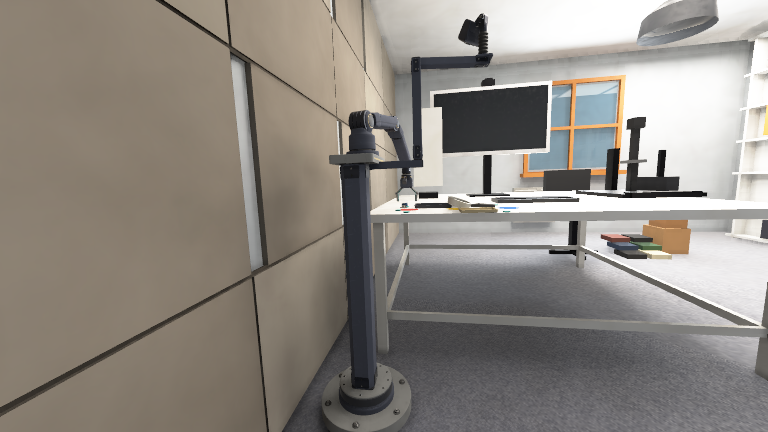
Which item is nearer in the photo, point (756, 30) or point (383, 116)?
point (383, 116)

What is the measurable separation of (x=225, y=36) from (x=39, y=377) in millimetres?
804

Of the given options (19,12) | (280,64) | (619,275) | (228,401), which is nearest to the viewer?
(19,12)

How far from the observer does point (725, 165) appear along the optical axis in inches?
153.61

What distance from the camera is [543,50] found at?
12.444 ft

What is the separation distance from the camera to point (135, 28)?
1.709 feet

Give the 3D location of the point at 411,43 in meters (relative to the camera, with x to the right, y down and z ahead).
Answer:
(0.345, -2.167, 3.471)

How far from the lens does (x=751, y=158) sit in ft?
11.438

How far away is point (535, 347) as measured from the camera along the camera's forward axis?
1453 mm

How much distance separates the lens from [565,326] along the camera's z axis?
51.20 inches

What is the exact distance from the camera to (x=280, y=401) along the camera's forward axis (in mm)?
998

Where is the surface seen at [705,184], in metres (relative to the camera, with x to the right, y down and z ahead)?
(4.619, -0.453, 3.970)

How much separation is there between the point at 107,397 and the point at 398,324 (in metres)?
1.434

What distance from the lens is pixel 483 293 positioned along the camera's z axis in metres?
2.155

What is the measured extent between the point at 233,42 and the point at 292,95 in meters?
0.339

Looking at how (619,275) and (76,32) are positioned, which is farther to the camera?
(619,275)

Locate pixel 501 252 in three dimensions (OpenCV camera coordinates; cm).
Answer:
(140.8, 43.8, 331.2)

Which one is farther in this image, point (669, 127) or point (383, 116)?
point (669, 127)

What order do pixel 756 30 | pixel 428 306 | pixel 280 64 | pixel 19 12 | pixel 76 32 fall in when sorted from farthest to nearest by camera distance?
pixel 756 30
pixel 428 306
pixel 280 64
pixel 76 32
pixel 19 12

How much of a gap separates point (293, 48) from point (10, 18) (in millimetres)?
884

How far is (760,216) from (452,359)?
4.443 ft

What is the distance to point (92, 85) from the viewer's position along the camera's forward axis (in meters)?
0.453

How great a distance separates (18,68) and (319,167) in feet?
3.358
